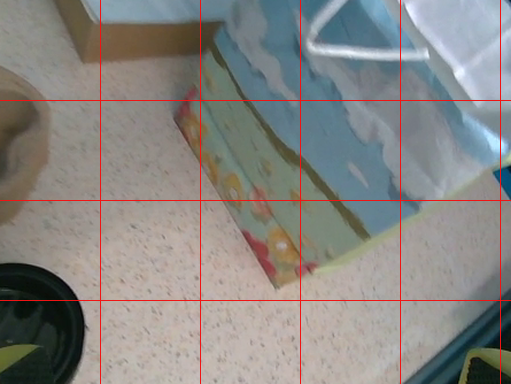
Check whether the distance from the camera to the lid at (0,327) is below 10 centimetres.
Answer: no
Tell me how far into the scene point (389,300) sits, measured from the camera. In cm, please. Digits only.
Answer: 50.4
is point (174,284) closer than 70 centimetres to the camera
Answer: yes
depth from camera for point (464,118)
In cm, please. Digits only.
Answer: 23.2
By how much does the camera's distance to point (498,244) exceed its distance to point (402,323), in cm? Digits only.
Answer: 14.8
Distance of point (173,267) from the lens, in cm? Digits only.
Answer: 40.4
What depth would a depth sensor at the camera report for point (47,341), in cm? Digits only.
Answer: 28.4
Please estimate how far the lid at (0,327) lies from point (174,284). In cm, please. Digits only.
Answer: 15.2
